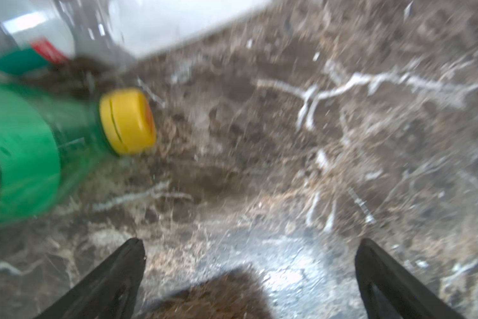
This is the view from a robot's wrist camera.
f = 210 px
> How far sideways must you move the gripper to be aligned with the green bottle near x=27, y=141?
93 millimetres to the left
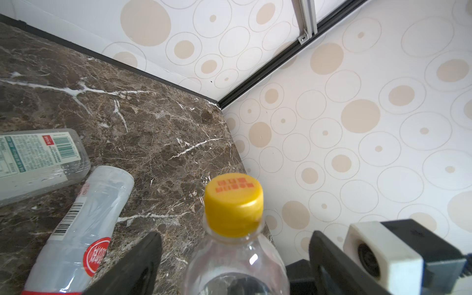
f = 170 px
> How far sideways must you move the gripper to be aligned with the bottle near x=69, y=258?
168 millimetres to the left
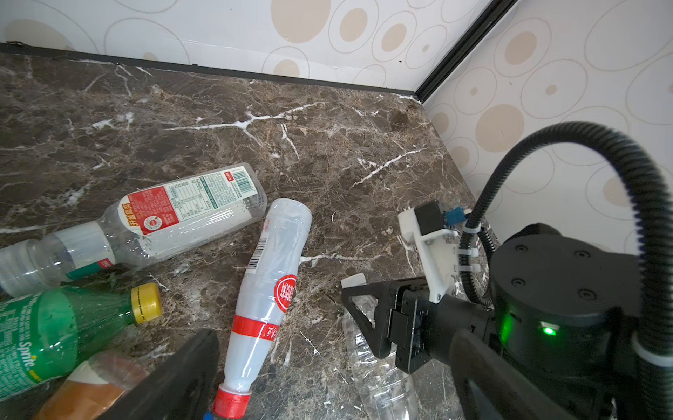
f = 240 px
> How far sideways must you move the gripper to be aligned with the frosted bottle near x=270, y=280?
65 millimetres to the left
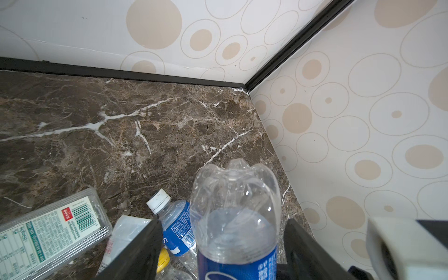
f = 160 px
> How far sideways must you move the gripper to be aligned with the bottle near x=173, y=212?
74 millimetres to the left
